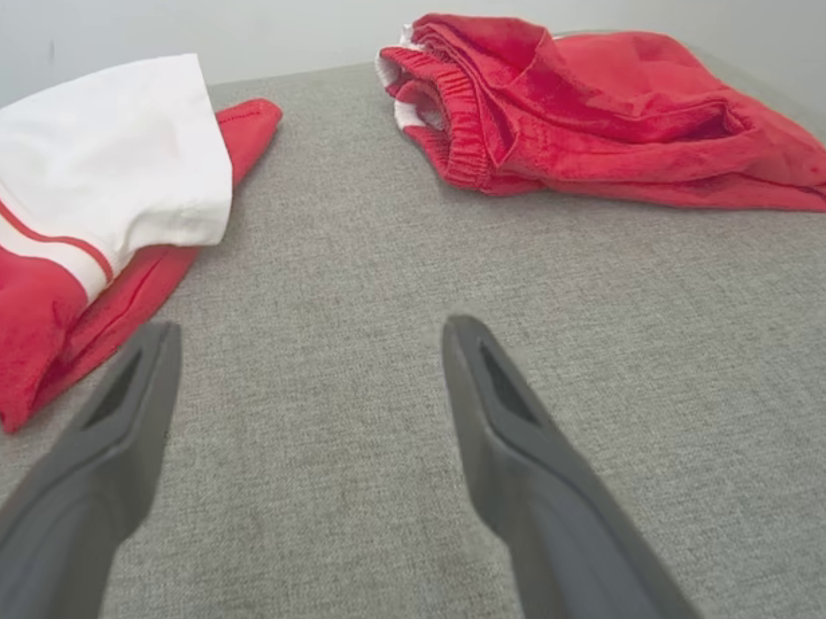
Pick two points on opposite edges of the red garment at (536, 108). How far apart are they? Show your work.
Actual size ≈ 16.4 cm
Edges: (396, 100), (796, 125)
Size in pixels = sqrt((796 - 396)^2 + (125 - 100)^2) = 401 px
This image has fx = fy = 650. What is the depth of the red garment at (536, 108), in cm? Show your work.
Distance = focal length * actual size / size in pixels = 650 * 16.4 / 401 = 26.6 cm
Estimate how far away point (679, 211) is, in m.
0.252
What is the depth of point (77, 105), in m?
0.268
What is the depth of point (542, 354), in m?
0.202
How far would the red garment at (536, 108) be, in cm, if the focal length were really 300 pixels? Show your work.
Distance = focal length * actual size / size in pixels = 300 * 16.4 / 401 = 12.3 cm
